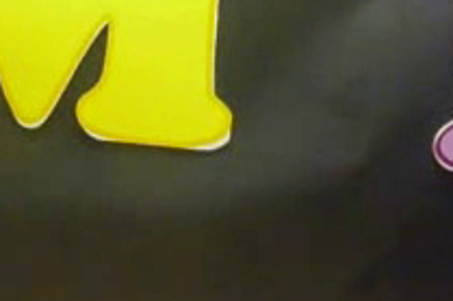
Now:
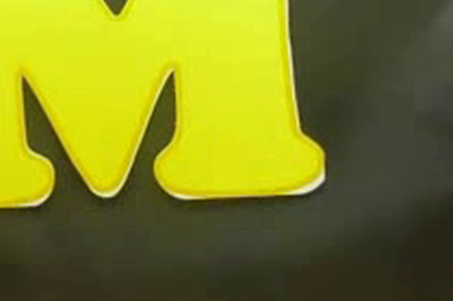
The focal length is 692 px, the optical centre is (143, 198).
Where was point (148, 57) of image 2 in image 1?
[87, 8]
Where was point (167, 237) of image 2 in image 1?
[78, 173]
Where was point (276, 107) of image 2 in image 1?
[196, 70]
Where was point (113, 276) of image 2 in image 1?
[23, 204]
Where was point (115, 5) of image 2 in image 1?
out of view
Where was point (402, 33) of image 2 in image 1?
[321, 20]
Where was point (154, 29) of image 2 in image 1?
out of view
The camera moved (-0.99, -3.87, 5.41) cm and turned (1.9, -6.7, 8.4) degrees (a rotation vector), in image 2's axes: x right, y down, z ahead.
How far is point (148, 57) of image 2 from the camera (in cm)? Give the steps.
In image 1: (87, 8)
Lens distortion: too large to triangulate
Depth: about 58.6 cm
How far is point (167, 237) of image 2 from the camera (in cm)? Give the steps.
In image 1: (78, 173)
Lens distortion: too large to triangulate
Depth: about 61.1 cm
